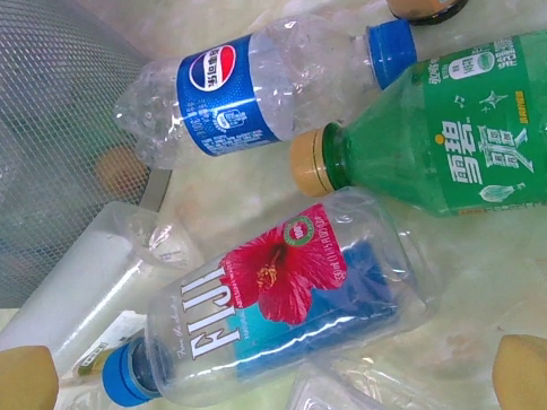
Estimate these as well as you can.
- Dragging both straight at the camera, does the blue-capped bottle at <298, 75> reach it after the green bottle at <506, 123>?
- Yes.
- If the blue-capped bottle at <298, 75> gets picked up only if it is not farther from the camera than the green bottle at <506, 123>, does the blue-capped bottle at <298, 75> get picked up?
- No.
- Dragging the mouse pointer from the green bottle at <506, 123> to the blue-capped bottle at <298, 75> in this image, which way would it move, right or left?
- Left.
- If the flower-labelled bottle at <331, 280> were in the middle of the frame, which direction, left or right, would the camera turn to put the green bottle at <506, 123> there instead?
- Right.
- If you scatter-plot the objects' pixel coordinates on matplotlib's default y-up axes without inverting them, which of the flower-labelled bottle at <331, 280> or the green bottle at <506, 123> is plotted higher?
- The flower-labelled bottle.
